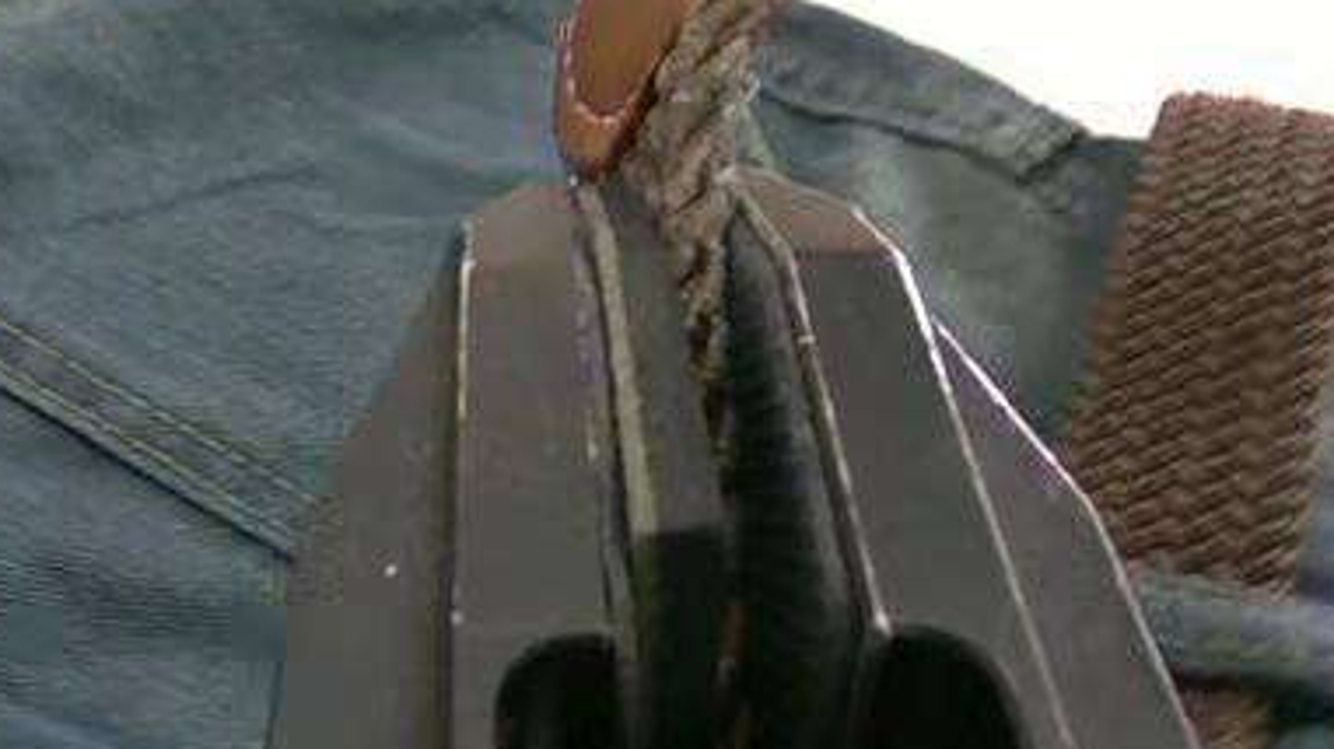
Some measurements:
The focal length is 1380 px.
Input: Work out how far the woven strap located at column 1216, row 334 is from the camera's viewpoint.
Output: 22 centimeters from the camera.
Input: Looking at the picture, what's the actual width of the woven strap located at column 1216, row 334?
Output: 4 centimeters wide.
